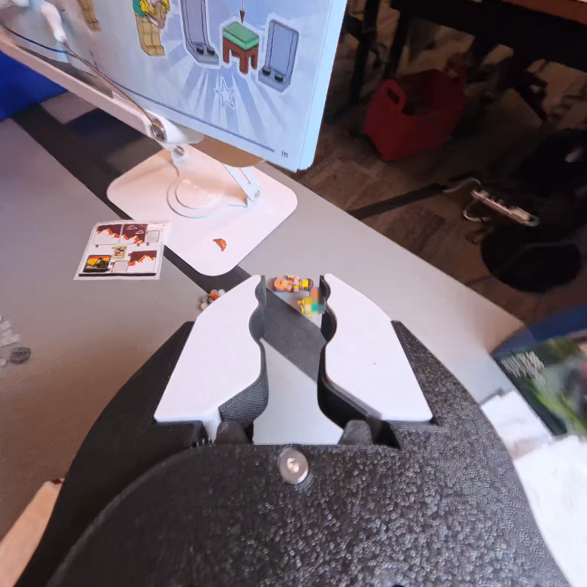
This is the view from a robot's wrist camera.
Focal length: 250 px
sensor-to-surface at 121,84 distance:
0.147 meters
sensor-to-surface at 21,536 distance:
0.175 meters
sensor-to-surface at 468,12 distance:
0.894 meters
